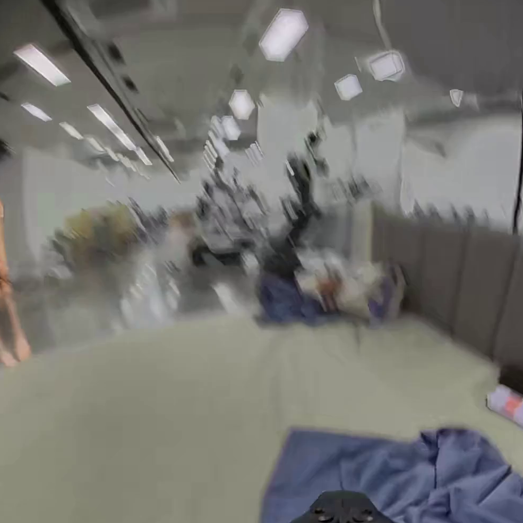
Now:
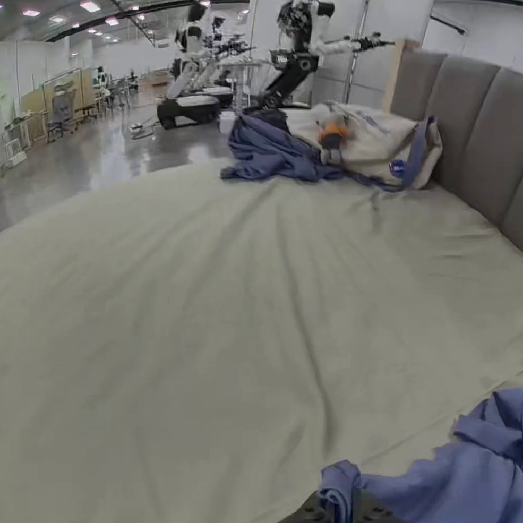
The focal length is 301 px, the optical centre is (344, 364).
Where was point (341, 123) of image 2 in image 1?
[333, 279]
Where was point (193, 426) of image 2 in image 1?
[247, 455]
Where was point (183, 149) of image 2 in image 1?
[210, 286]
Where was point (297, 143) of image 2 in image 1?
[304, 295]
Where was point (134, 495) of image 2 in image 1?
[210, 487]
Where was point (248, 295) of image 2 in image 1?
[276, 394]
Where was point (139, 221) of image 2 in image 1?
[200, 349]
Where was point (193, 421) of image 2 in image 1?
[247, 453]
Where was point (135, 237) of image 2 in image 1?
[199, 360]
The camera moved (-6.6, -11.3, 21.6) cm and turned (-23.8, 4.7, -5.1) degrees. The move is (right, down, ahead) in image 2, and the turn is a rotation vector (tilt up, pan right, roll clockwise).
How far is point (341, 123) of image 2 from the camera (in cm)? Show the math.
Same point in image 1: (333, 279)
Lens distortion: too large to triangulate
Estimated depth ~ 55.4 cm
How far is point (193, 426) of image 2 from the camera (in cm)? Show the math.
Same point in image 1: (247, 455)
Lens distortion: too large to triangulate
Estimated depth ~ 23.4 cm
